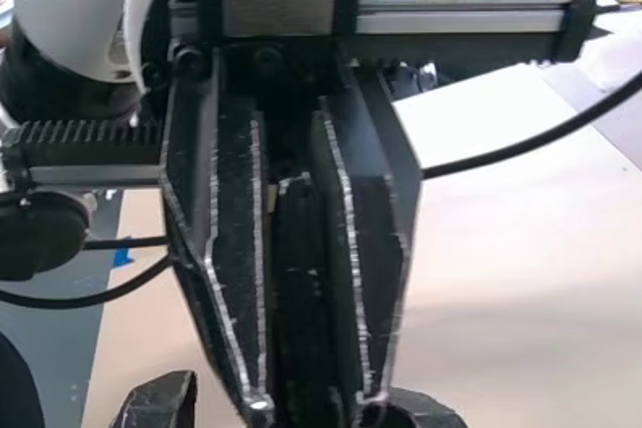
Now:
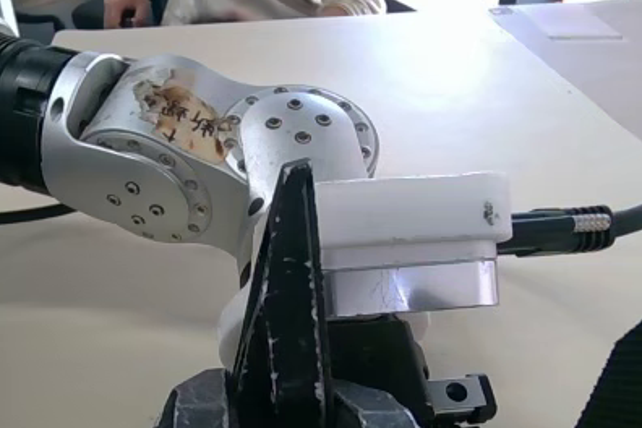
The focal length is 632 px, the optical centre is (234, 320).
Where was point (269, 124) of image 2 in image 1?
hidden
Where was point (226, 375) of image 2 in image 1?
on the gripper
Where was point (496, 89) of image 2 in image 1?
[547, 183]
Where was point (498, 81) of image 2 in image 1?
[549, 170]
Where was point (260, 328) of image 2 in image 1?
on the gripper
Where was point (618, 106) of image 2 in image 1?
out of view
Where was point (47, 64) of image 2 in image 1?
moved
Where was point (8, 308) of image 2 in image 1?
out of view
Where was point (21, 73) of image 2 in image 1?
moved
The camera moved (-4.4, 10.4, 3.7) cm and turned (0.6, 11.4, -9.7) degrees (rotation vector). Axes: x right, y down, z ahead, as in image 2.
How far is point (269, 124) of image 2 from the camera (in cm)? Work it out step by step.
Match in image 1: hidden, so can't triangulate
Estimated depth: about 21.9 cm
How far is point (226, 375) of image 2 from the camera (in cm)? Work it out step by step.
Match in image 1: it moves with the camera, so can't triangulate
Estimated depth: about 9.2 cm
